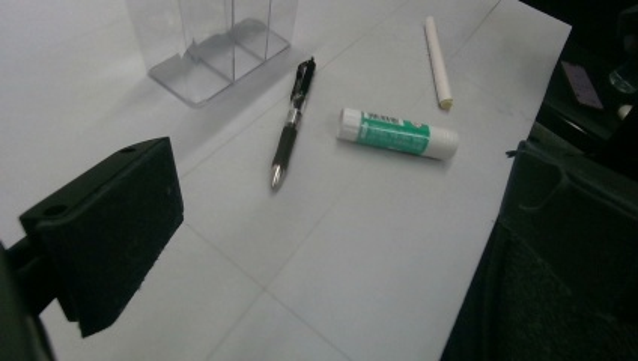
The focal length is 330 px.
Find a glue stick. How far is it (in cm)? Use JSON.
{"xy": [385, 131], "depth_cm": 25.3}
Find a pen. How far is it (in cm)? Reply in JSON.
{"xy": [306, 66], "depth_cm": 29.5}
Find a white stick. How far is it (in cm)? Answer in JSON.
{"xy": [440, 71], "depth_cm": 33.0}
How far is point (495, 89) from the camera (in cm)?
35.3
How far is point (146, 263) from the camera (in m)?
0.074
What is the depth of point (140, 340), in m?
0.167
